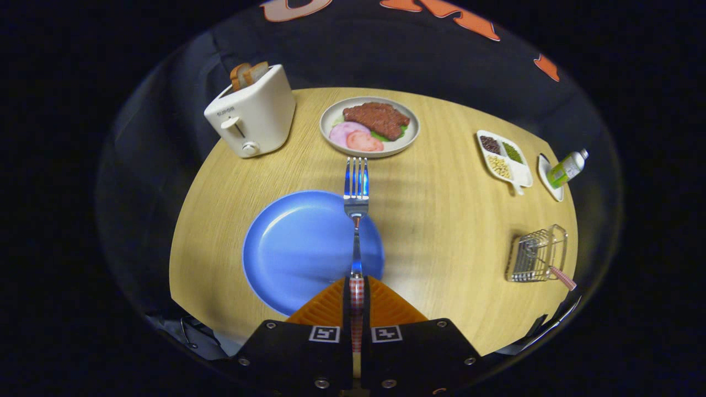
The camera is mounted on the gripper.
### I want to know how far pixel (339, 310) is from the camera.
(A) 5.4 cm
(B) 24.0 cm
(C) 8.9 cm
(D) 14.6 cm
(C) 8.9 cm

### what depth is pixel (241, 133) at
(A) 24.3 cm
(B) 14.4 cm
(A) 24.3 cm

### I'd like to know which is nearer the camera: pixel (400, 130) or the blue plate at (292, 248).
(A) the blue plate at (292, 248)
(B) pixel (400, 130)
(A) the blue plate at (292, 248)

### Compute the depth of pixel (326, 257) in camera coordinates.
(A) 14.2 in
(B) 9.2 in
(B) 9.2 in

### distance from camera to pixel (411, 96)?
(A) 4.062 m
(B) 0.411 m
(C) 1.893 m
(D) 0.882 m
(B) 0.411 m

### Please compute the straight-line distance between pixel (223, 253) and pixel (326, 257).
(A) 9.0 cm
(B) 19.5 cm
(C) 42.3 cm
(B) 19.5 cm

